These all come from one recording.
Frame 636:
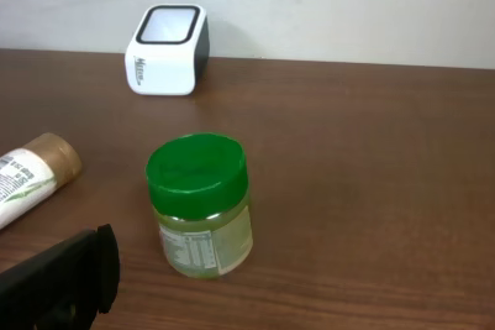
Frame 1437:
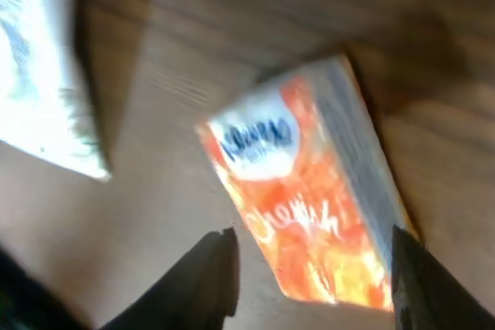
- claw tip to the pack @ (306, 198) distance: 3 cm
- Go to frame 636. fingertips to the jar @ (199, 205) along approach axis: 13 cm
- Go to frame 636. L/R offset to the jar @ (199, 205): 6 cm left
